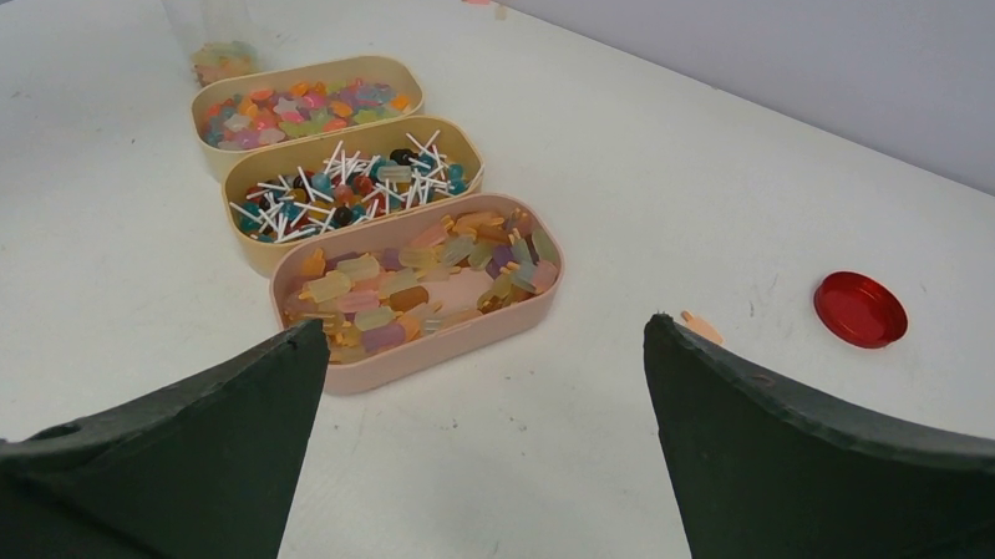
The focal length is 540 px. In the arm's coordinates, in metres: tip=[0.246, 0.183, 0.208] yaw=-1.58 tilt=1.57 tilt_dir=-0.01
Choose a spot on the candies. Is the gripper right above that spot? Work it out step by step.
Candies: pixel (415, 274)
Going straight down, the gripper lands at: (460, 517)
Error right in the picture ≈ -0.039 m
Error up in the picture ≈ 0.160 m
Picture right, in the arm's axes = (cos(yaw), sin(yaw)) = (cos(-1.58), sin(-1.58)) = (-0.009, -1.000)
Picture up, in the arm's axes = (-sin(yaw), cos(yaw)) = (1.000, -0.009)
Move = error right × picture right + error up × picture up = -0.039 × (-0.009, -1.000) + 0.160 × (1.000, -0.009) = (0.160, 0.038) m
Target = tip + move = (0.246, 0.183) + (0.160, 0.038) = (0.406, 0.221) m
Distance to move = √(0.160² + 0.038²) = 0.164 m
Lined up (within 0.02 m)? 0.164 ≥ 0.02, so no
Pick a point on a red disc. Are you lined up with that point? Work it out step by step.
Red disc: pixel (859, 309)
Going straight down, the gripper lands at: (460, 517)
Error right in the picture ≈ 0.307 m
Error up in the picture ≈ 0.157 m
Picture right, in the arm's axes = (cos(yaw), sin(yaw)) = (cos(-1.58), sin(-1.58)) = (-0.009, -1.000)
Picture up, in the arm's axes = (-sin(yaw), cos(yaw)) = (1.000, -0.009)
Move = error right × picture right + error up × picture up = 0.307 × (-0.009, -1.000) + 0.157 × (1.000, -0.009) = (0.154, -0.308) m
Target = tip + move = (0.246, 0.183) + (0.154, -0.308) = (0.400, -0.125) m
Distance to move = √(0.154² + (-0.308)²) = 0.344 m
Lined up (within 0.02 m)? 0.344 ≥ 0.02, so no
